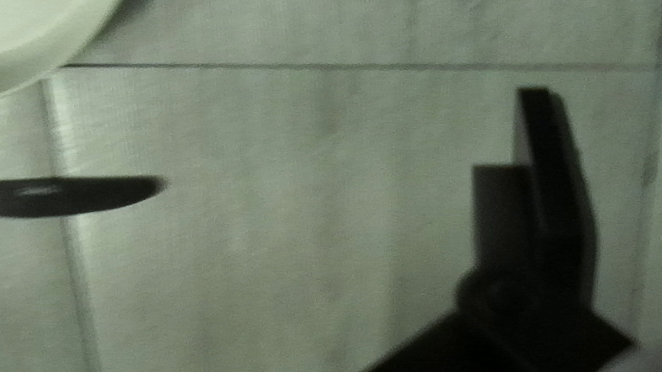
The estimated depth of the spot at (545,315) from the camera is 10 cm.
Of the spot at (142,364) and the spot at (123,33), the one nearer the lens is the spot at (123,33).
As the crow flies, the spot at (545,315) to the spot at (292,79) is 36 cm.
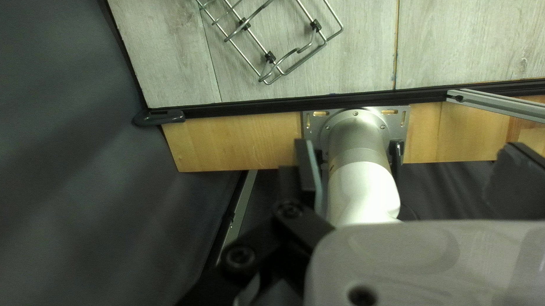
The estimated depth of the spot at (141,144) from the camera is 61 cm.
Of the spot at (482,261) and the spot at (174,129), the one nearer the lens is the spot at (482,261).
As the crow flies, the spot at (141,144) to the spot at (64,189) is 19 cm.
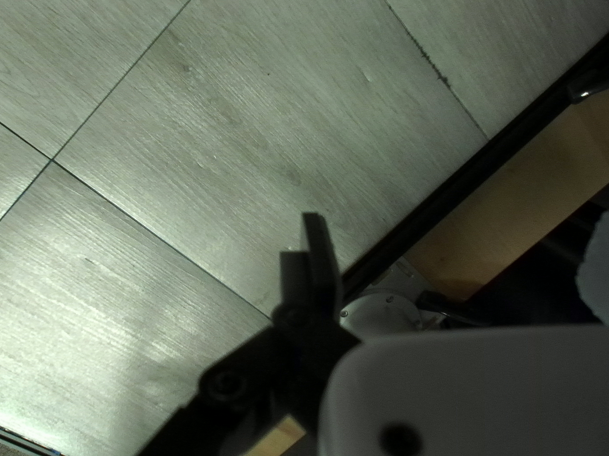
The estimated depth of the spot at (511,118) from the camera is 49 cm.
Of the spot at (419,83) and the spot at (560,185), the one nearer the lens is the spot at (419,83).
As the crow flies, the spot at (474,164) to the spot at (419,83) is 11 cm.
